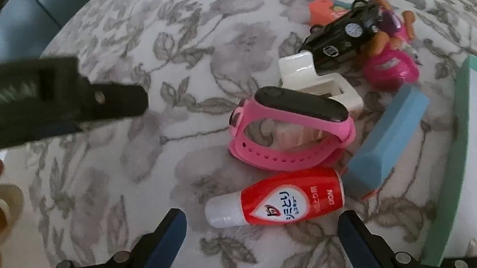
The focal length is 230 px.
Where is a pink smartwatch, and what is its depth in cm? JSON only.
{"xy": [287, 105], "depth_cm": 9.6}
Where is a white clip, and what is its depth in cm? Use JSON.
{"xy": [299, 76], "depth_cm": 13.0}
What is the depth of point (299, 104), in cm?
9.7
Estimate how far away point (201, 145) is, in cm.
14.9
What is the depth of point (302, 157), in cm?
12.3
